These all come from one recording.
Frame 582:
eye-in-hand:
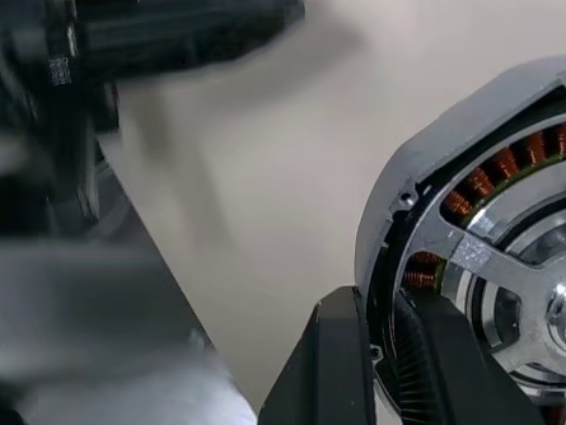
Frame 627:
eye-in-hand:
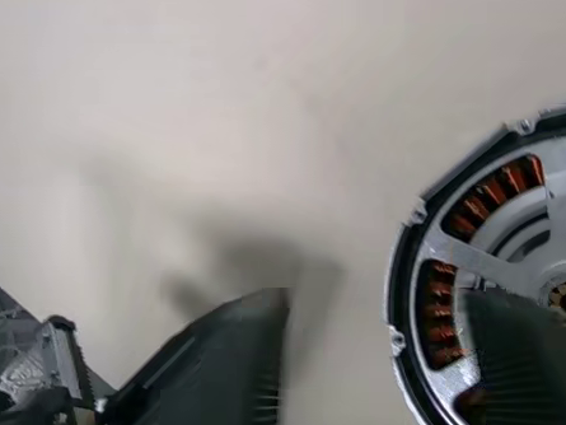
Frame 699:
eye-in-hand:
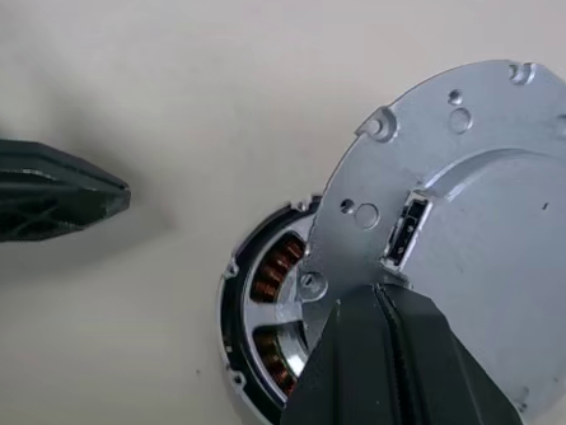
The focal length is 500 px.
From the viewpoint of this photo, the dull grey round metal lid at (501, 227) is 102mm away.
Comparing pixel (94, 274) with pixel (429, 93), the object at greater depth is pixel (94, 274).
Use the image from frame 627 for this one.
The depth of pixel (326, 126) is 198mm.
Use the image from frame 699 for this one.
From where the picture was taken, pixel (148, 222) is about 193mm away.
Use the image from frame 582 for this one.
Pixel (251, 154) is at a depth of 194mm.
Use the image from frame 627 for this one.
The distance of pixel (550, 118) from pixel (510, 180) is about 16mm.
